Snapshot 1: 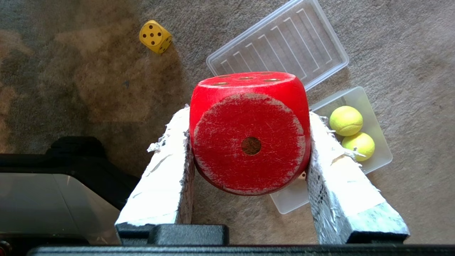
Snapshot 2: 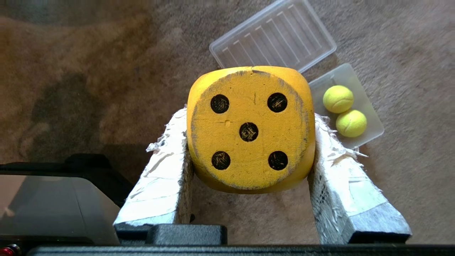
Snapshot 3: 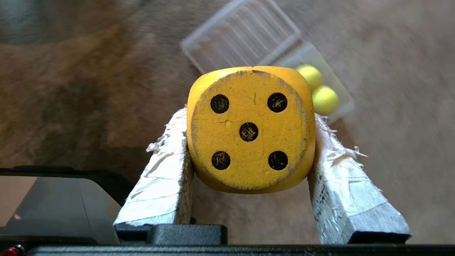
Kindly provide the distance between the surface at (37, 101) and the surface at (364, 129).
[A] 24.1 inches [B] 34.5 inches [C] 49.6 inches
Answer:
B
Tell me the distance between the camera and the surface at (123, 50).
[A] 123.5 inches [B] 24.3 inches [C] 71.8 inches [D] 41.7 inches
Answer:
B
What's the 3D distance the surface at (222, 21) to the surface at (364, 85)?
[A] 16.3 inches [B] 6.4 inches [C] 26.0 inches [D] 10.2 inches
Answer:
A
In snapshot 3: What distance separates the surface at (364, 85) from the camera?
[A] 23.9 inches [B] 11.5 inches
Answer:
A
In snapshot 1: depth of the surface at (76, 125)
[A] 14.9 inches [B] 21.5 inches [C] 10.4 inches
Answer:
B
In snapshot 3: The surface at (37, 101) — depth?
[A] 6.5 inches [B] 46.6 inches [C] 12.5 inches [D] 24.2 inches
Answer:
D
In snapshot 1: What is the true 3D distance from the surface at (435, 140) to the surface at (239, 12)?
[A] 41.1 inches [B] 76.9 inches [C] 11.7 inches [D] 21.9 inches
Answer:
D
